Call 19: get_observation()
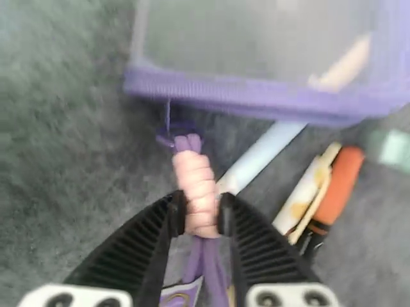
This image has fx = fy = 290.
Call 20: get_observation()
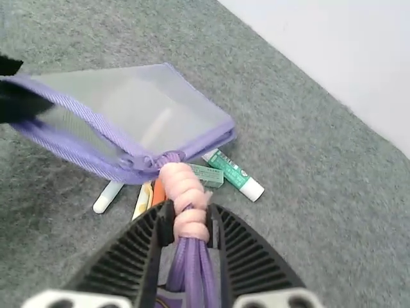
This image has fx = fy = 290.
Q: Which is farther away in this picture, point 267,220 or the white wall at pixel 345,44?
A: the white wall at pixel 345,44
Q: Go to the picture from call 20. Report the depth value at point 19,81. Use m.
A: 0.183 metres
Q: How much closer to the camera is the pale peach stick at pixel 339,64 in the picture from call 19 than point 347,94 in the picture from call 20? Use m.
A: 0.321 metres
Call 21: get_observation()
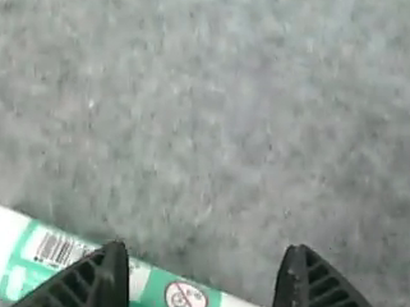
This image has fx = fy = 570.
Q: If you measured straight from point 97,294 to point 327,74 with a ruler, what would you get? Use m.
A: 0.106 metres
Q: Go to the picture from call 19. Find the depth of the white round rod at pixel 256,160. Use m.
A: 0.142 metres
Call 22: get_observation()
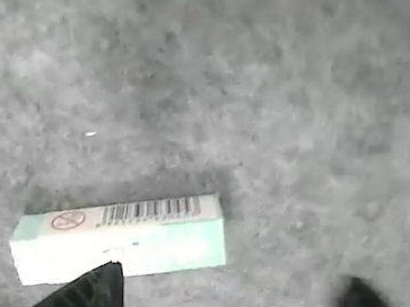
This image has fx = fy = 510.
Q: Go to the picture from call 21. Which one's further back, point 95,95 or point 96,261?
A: point 95,95
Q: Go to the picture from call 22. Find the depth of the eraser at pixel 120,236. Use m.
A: 0.138 metres
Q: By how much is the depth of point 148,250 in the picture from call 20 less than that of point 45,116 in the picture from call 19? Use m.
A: 0.044 metres
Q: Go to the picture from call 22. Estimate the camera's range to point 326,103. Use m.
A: 0.146 metres
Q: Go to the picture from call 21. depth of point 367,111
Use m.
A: 0.180 metres
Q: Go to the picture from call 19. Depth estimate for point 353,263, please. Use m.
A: 0.160 metres
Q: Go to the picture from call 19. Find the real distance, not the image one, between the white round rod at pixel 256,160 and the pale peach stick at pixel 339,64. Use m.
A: 0.069 metres
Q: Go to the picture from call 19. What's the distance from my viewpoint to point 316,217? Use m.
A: 0.146 metres
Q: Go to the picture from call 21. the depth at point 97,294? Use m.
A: 0.113 metres
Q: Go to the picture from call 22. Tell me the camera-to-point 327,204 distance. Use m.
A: 0.157 metres
